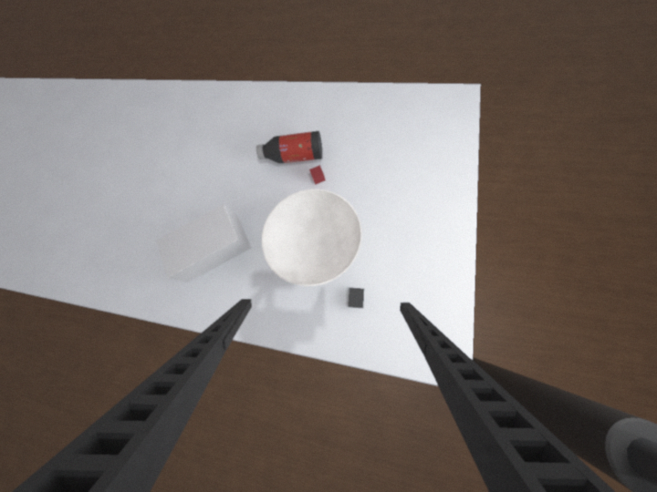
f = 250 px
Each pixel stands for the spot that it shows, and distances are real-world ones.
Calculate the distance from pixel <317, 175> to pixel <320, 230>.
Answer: ~11.2 cm.
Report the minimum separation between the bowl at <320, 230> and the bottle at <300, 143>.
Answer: ~9.3 cm.
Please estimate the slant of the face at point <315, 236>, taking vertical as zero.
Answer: ~90 degrees.
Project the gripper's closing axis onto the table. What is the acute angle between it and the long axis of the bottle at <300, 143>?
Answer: ~3 degrees.
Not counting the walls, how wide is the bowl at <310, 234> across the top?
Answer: ~17.0 cm.
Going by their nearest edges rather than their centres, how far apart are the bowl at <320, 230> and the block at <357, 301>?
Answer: ~3.4 cm.
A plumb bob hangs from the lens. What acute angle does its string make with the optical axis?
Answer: ~18 degrees.
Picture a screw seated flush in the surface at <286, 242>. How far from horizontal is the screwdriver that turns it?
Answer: ~49 degrees.
